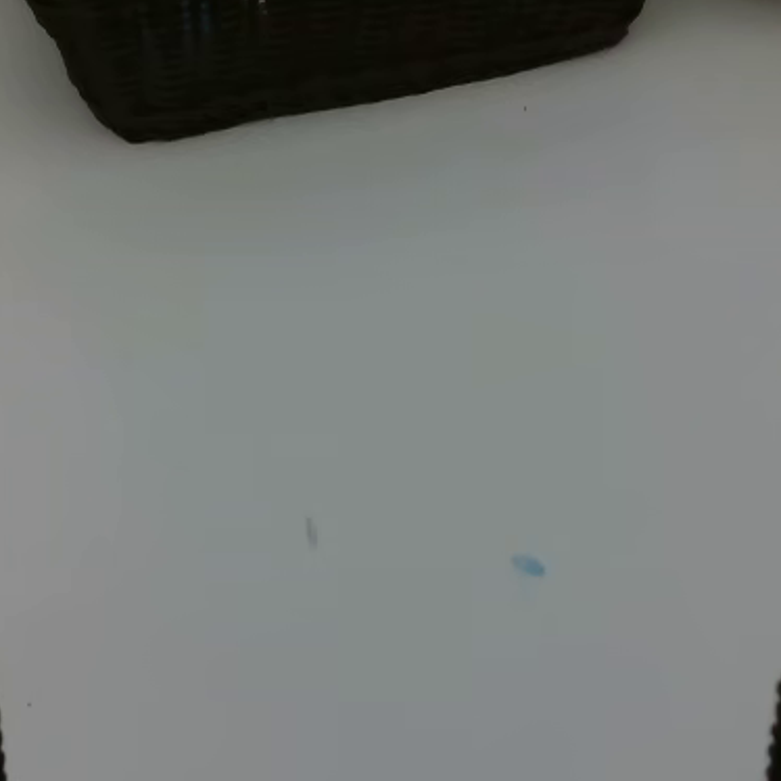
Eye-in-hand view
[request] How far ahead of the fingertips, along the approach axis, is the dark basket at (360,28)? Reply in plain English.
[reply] The axial distance from the jaws to the dark basket is 41.1 cm.
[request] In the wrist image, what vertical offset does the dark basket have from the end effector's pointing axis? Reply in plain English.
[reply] The up/down move of the end effector in its own frame that lines it up with the dark basket is 1.7 cm up.
